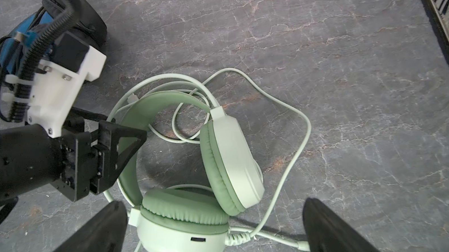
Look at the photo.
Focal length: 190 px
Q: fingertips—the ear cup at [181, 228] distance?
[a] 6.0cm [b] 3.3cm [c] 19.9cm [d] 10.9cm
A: [d]
